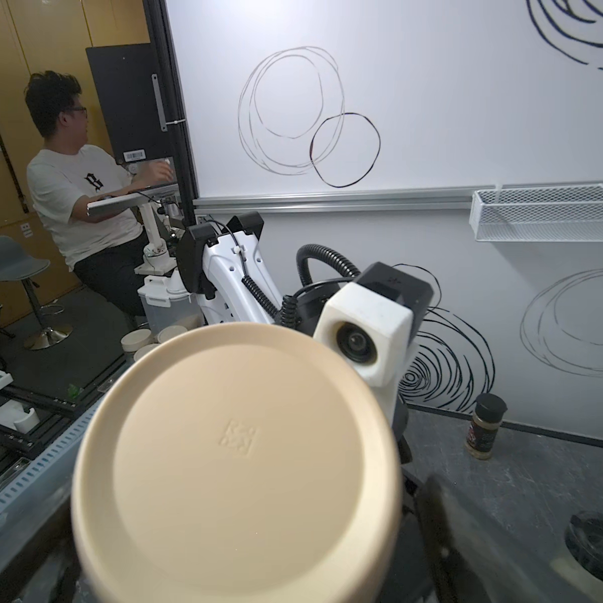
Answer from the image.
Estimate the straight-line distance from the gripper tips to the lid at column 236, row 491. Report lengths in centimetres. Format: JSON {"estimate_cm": 3}
